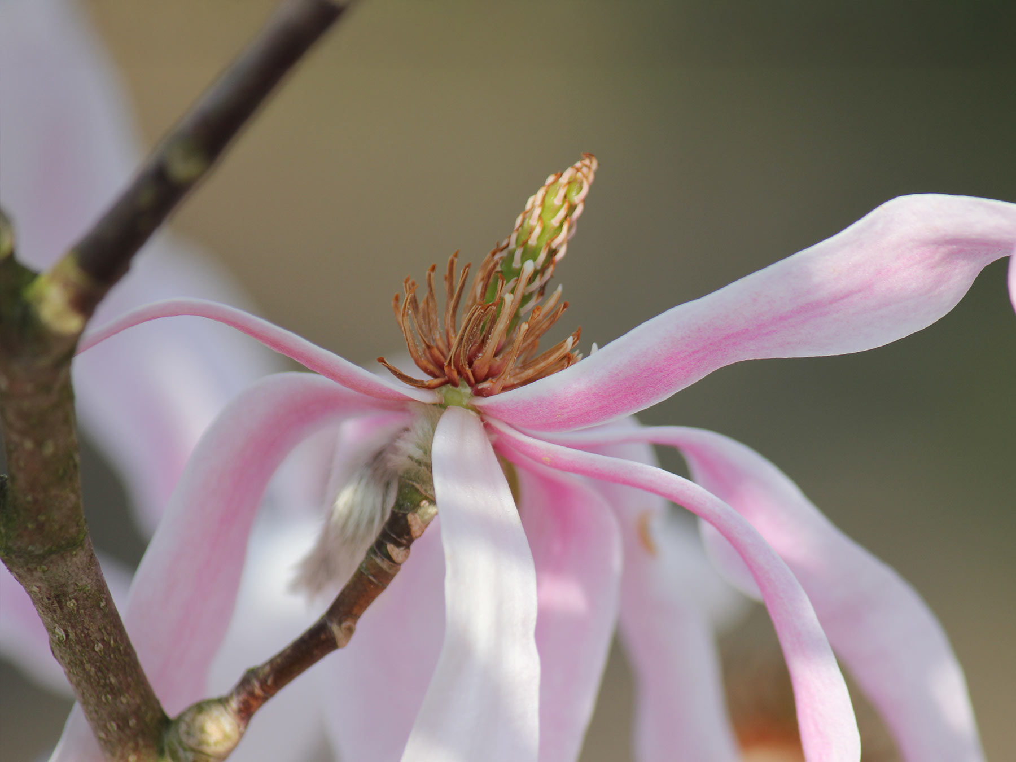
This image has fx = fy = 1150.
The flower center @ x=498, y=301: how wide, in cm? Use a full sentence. The breadth of the flower center @ x=498, y=301 is about 1.5 cm.
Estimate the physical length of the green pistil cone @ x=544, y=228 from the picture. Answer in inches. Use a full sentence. The real-world length of the green pistil cone @ x=544, y=228 comes to approximately 0.6 in.
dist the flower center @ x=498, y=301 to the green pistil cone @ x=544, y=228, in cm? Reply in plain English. Straight-line distance, the flower center @ x=498, y=301 to the green pistil cone @ x=544, y=228: 0.9 cm.
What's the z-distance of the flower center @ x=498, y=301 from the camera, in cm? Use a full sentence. The distance from the camera to the flower center @ x=498, y=301 is 9.9 cm.
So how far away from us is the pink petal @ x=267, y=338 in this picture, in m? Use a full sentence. The pink petal @ x=267, y=338 has a depth from the camera of 0.084 m.
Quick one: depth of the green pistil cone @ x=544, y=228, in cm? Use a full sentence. The z-distance from the camera to the green pistil cone @ x=544, y=228 is 10.3 cm.
